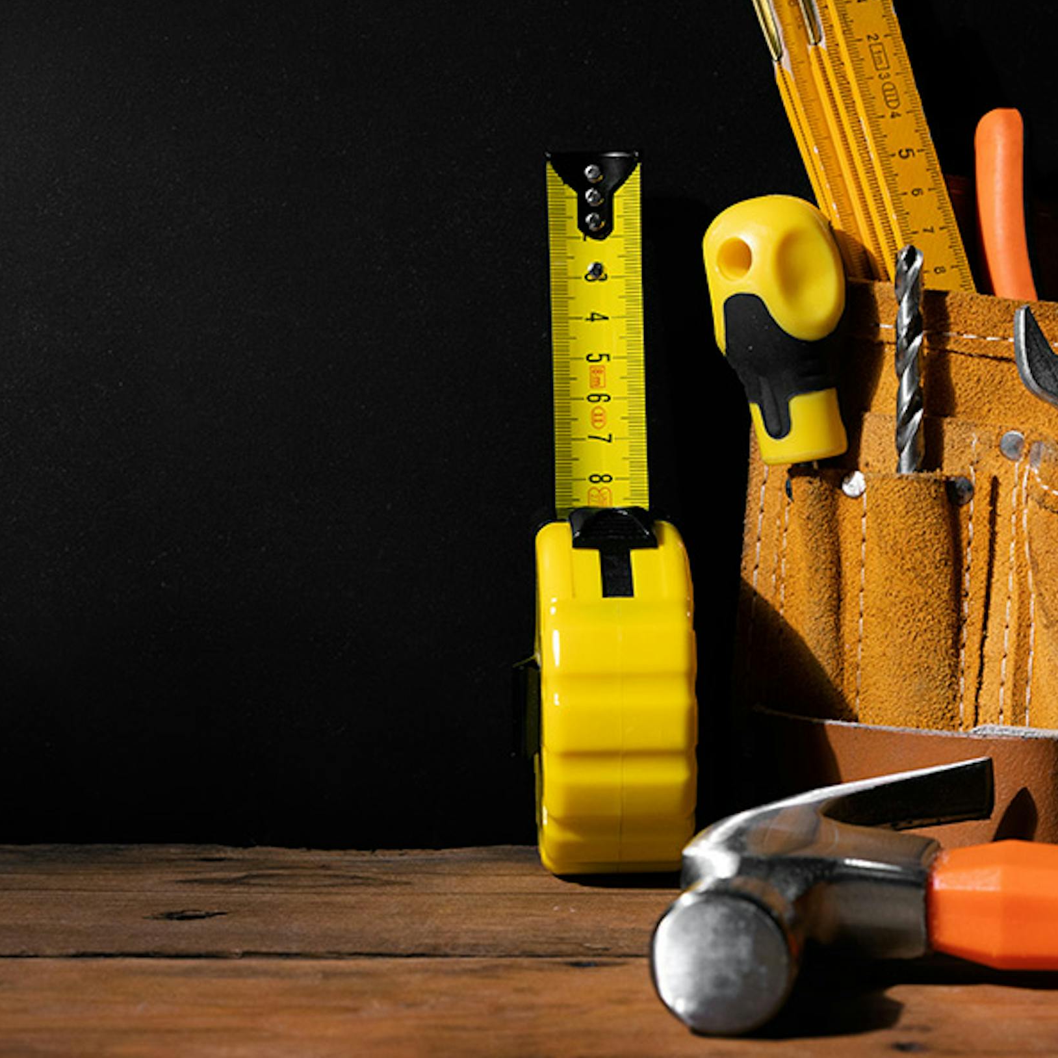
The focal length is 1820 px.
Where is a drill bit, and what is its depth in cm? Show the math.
Position in the image: (908, 358)
Edge pixels: (908, 246), (908, 473)
Size in pixels = 473 − 246 = 227 px
Real size ≈ 5.9 cm
Depth = focal length × real size ÷ size in pixels = 1820 × 5.9 ÷ 227 = 47.3 cm
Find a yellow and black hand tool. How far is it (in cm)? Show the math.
Position in the image: (606, 557)
Edge pixels: (591, 154), (620, 872)
Size in pixels = √((620 − 591)² + (872 − 154)²) = 719 px
Real size ≈ 18.7 cm
Depth = focal length × real size ÷ size in pixels = 1820 × 18.7 ÷ 719 = 47.3 cm
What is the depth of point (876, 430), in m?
0.488
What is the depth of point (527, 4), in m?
0.548
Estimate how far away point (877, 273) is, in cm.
49.5
